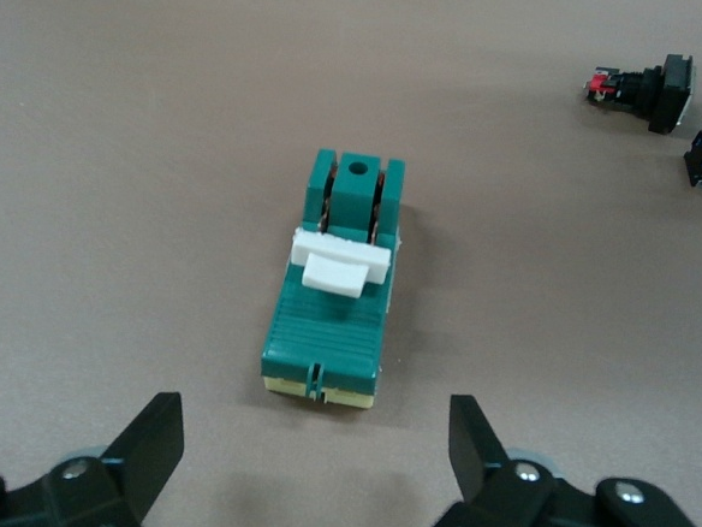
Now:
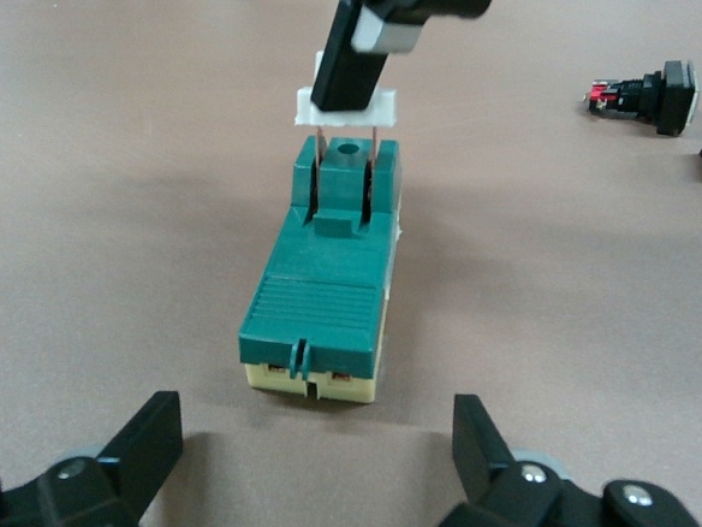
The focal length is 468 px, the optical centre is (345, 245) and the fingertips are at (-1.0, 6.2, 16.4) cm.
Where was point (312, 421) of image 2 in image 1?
[320, 422]
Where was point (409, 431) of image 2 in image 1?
[407, 431]
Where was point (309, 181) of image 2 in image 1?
[321, 199]
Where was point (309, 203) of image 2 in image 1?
[320, 220]
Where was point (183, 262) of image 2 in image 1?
[198, 260]
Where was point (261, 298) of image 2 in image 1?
[279, 320]
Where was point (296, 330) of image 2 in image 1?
[311, 353]
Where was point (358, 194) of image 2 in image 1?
[366, 214]
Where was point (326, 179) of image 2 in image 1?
[337, 200]
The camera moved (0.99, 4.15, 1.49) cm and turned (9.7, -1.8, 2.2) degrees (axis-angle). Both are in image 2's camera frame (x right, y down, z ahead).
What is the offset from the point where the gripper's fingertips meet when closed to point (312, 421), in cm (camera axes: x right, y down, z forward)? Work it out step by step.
Match in image 1: (320, 422)
Lens distortion: small
With the camera's turn undone = (320, 422) rotated by (-9.7, 1.8, -2.2) degrees = (342, 520)
Parallax in y = 520 − 421 = 99 px
Pixels from centre = 520 − 245 = 275 px
Depth = (focal length × move down − pixels from centre × move ahead) / parallax = (468 × 4.15 − 275 × 1.49) / 99 = (1942.2 − 409.75) / 99 = 1532.45 / 99 = 15.5 cm
Right of the camera = (x − centre x) × depth / focal length = (312 − 345) × 15.5 / 468 = -1.1 cm
Down from the camera = (y − centre y) × depth / focal length = (421 − 245) × 15.5 / 468 = 5.8 cm
From the fingertips = (right, down, depth) − fingertips = (-1.1, 5.8, 15.5) − (-1.0, 6.2, 16.4) = (-0.1, -0.4, -0.9) cm
Between the fingers? yes
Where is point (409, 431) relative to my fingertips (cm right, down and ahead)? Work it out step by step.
Match in image 1: (407, 431)
Lens distortion: small
With the camera's turn undone = (407, 431) rotated by (-9.7, 1.8, -2.2) degrees = (438, 528)
Parallax in y = 528 − 431 = 97 px
Pixels from centre = 528 − 245 = 283 px
Depth = (focal length × move down − pixels from centre × move ahead) / parallax = (468 × 4.15 − 283 × 1.49) / 97 = (1942.2 − 421.67) / 97 = 1520.53 / 97 = 15.7 cm
Right of the camera = (x − centre x) × depth / focal length = (409 − 345) × 15.7 / 468 = 2.1 cm
Down from the camera = (y − centre y) × depth / focal length = (431 − 245) × 15.7 / 468 = 6.2 cm
From the fingertips = (right, down, depth) − fingertips = (2.1, 6.2, 15.7) − (-1.0, 6.2, 16.4) = (3.1, 0.0, -0.7) cm
Between the fingers? maybe
